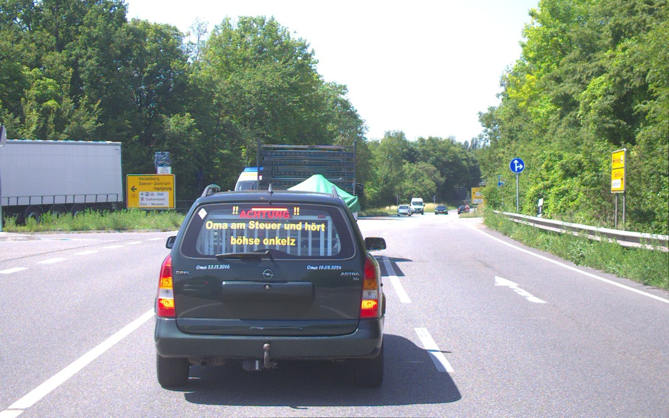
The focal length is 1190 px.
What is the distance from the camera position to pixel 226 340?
7914 mm

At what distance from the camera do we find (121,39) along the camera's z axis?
6926 cm

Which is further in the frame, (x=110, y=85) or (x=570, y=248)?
(x=110, y=85)

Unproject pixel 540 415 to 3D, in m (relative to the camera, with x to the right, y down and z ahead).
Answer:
(1.38, 1.38, 7.88)

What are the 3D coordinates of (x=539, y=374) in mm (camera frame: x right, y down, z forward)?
(1661, 1354, 9564)

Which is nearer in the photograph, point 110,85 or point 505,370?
point 505,370

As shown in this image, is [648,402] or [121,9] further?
[121,9]

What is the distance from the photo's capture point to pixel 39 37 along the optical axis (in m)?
69.8

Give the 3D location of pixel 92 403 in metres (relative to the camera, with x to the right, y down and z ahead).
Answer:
(-1.62, 1.34, 8.09)

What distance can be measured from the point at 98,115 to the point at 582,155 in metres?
31.9

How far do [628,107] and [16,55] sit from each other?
4096cm

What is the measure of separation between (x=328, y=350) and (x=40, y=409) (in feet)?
6.41

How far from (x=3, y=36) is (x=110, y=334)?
186 feet

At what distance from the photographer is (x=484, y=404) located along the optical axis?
8.29 metres

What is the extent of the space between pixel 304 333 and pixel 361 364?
0.84 m

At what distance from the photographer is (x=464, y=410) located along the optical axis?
8.03 metres

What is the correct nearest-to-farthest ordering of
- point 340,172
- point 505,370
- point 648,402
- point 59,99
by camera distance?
point 648,402 → point 505,370 → point 340,172 → point 59,99

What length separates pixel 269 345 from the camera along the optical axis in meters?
7.90

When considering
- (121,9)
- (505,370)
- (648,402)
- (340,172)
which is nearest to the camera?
(648,402)

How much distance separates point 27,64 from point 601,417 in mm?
60663

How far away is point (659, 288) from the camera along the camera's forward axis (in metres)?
18.4

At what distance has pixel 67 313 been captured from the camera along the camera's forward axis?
44.8 ft

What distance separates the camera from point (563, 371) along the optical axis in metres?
9.81
